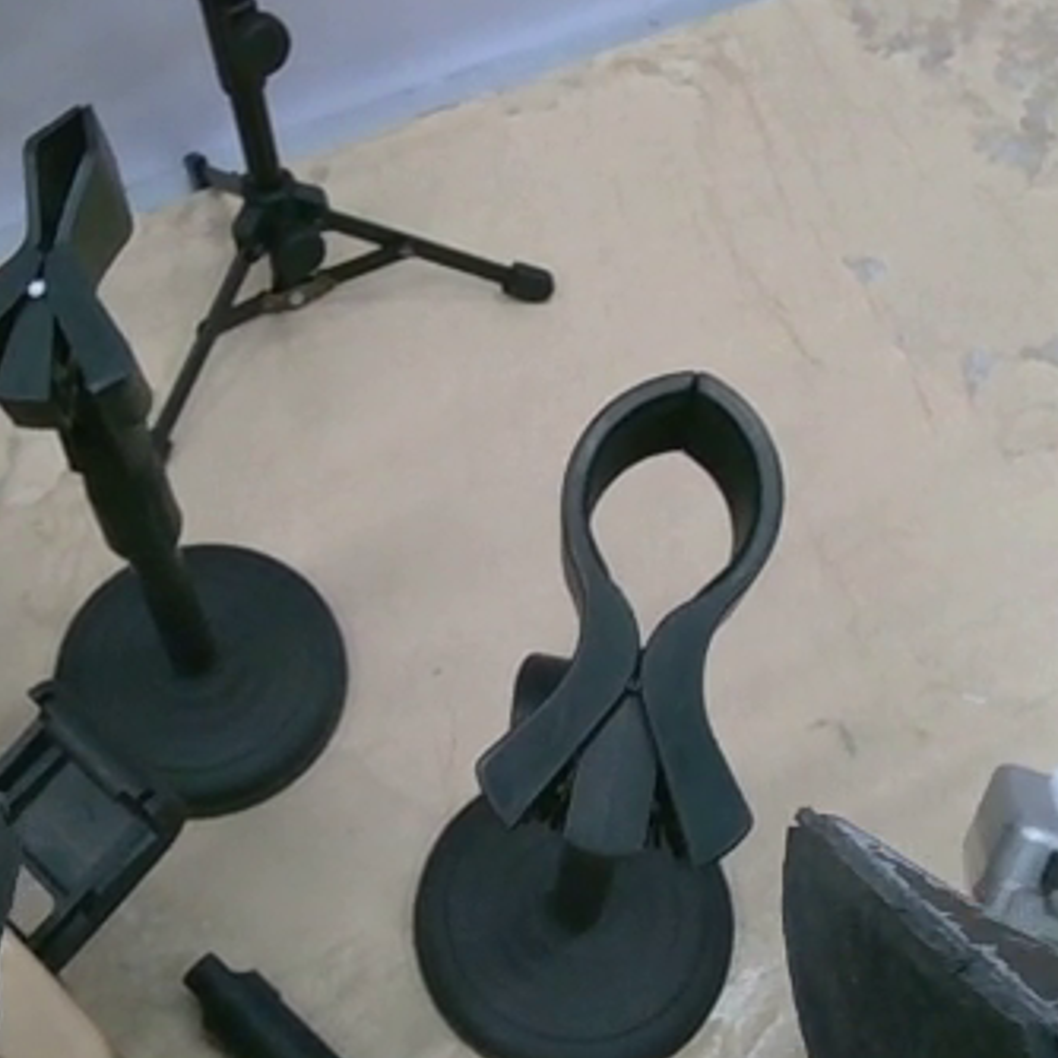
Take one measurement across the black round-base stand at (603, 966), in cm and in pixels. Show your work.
Real span: about 10.4 cm
Opposite edges: (417, 914), (716, 998)
Apparent span = sqrt((716 - 417)^2 + (998 - 914)^2) = 311 px
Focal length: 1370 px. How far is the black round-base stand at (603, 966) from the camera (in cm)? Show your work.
Depth = focal length * real span / apparent span = 1370 * 10.4 / 311 = 45.8 cm
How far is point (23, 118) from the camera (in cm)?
60.4
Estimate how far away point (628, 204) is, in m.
0.636
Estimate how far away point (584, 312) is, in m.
0.605
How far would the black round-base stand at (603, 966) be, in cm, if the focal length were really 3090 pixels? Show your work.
Depth = focal length * real span / apparent span = 3090 * 10.4 / 311 = 103.3 cm
